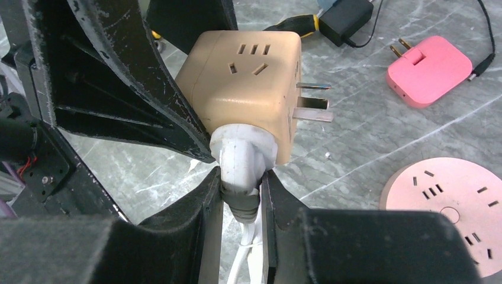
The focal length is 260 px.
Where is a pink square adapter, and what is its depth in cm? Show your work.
Location: (433, 67)
Endpoints: (397, 93), (448, 42)
Size in the image = sqrt((448 - 397)^2 + (93 - 42)^2) = 72 px
Actual size: about 6.8 cm
Depth = focal length * actual size / size in the image = 260 * 6.8 / 72 = 24.6 cm
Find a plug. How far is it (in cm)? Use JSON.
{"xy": [241, 85], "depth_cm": 11.8}
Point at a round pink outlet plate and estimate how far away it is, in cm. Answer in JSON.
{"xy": [447, 186], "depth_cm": 22.1}
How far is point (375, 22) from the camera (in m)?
0.293
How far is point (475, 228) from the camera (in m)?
0.211
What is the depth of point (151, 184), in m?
0.331
